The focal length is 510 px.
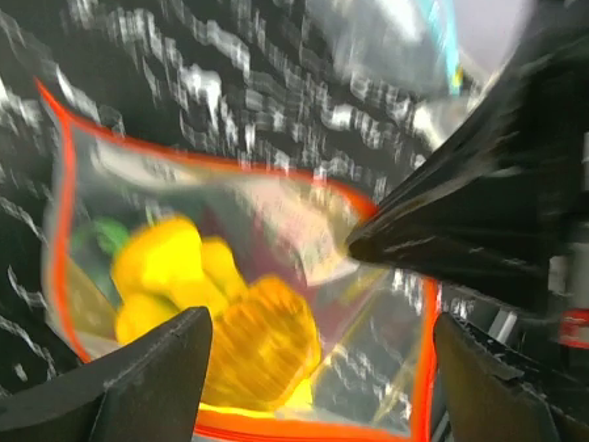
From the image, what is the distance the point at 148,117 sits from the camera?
46.9cm

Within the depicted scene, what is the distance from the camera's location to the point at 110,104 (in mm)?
461

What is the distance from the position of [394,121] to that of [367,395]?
290 millimetres

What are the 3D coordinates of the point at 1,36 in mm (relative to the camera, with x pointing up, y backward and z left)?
(153, -448, 242)

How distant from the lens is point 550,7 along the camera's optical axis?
0.391ft

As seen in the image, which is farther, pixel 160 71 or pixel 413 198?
pixel 160 71

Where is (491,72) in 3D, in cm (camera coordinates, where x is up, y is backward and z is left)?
(18.1, -62.0, -24.1)

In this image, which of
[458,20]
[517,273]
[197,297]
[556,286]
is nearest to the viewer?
[556,286]

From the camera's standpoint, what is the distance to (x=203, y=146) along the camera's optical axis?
1.570ft

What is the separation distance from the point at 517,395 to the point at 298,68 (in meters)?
0.49

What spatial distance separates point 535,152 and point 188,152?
0.38m

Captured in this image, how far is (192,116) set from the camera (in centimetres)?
48.3

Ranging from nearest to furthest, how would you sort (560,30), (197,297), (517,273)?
(560,30) → (517,273) → (197,297)

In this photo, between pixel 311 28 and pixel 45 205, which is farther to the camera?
pixel 311 28

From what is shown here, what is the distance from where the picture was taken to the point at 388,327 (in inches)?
19.14

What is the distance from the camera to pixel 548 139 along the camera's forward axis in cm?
12.2

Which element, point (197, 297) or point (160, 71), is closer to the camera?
point (197, 297)

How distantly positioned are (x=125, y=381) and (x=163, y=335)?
0.092 feet

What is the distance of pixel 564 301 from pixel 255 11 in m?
0.47

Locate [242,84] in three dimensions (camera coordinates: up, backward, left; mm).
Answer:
(132, -510, 50)

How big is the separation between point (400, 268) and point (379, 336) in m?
0.29

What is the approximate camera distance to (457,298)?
0.52 meters

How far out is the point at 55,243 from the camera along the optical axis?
1.339 ft
